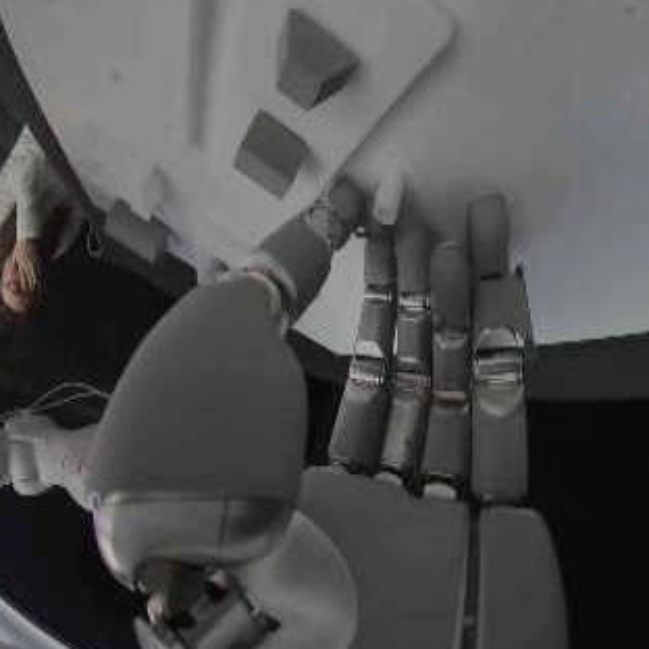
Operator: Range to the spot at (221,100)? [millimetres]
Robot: 95 millimetres
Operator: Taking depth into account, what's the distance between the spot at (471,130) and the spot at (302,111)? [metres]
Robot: 0.055 metres
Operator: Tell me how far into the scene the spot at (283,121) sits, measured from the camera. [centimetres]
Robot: 8.6 centimetres
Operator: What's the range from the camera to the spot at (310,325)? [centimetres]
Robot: 30.5 centimetres
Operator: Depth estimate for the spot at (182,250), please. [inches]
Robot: 10.6 inches
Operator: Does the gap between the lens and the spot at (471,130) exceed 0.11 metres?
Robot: No
